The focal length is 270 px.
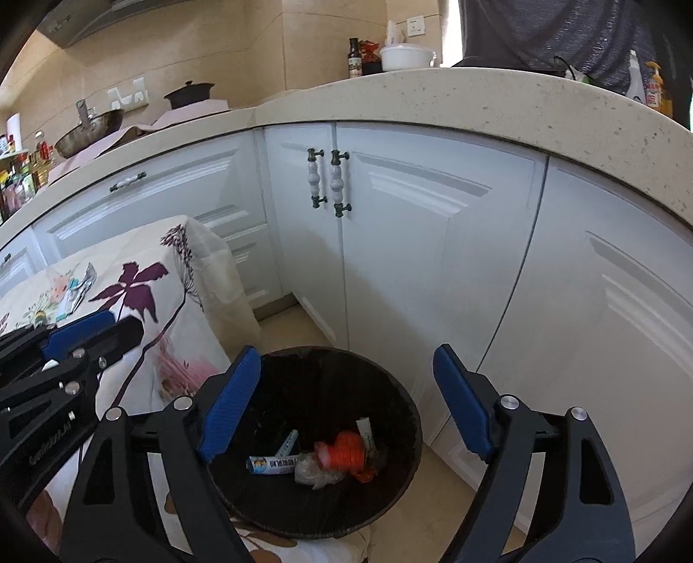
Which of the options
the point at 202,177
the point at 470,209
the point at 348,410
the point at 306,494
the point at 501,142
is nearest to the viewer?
the point at 501,142

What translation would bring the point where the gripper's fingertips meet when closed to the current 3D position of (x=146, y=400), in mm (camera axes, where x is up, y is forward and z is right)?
(-70, 38, -178)

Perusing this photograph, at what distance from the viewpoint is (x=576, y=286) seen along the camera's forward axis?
17.5 centimetres

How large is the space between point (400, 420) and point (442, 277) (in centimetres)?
19.3

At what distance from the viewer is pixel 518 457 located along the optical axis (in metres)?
0.05

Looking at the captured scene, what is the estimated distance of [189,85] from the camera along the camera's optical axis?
0.63 metres

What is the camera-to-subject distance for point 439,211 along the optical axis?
29.5cm

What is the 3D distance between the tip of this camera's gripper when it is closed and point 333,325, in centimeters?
63.4

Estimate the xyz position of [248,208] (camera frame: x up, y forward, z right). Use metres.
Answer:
(0.222, 0.774, -0.309)

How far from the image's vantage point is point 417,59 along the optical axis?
1.914 ft

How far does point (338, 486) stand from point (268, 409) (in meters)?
0.17

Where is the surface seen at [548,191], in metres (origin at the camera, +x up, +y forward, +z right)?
(0.076, 0.173, 0.173)

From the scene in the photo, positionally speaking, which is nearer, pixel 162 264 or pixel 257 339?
pixel 162 264

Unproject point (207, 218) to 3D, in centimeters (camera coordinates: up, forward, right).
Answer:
(18.4, 70.9, -41.9)

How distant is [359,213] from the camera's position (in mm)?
438

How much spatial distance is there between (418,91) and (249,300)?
88.0cm

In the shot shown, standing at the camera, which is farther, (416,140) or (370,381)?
(370,381)

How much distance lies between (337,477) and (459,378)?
0.35 meters

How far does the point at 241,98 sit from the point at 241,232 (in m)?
0.74

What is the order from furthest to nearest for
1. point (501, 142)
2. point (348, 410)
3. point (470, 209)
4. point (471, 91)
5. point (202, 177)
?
point (202, 177)
point (348, 410)
point (470, 209)
point (501, 142)
point (471, 91)

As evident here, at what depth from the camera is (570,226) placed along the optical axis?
0.544 feet

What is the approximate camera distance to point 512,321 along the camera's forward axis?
25.5cm

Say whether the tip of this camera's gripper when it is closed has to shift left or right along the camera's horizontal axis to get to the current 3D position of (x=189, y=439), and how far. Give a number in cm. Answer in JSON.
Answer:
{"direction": "left", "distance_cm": 4.6}

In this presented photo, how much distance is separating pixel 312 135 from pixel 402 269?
308 millimetres

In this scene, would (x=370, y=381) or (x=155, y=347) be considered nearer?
(x=155, y=347)

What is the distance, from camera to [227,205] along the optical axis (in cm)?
72.6

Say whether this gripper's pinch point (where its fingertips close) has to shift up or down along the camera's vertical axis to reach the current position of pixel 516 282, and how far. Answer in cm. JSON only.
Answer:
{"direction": "up", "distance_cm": 3.4}
